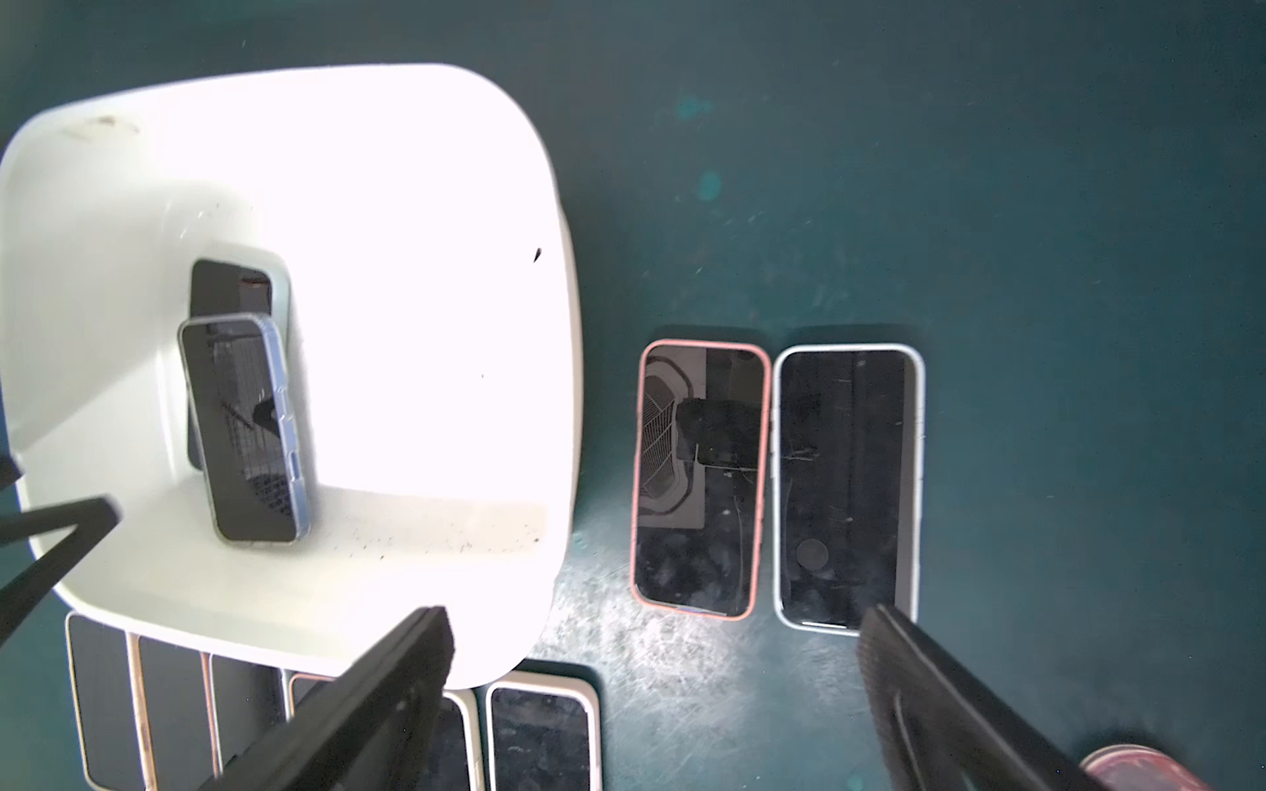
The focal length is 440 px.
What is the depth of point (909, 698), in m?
0.07
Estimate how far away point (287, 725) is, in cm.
6.7
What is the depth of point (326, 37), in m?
0.30
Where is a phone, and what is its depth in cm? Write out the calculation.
Position in the image: (705, 383)
Endpoints: (690, 612), (707, 342)
Span in the image = sqrt((707 - 690)**2 + (612 - 342)**2) = 271 px
Actual span ~ 15.4 cm
Depth = focal length * actual span / span in the image = 440 * 15.4 / 271 = 25.0 cm
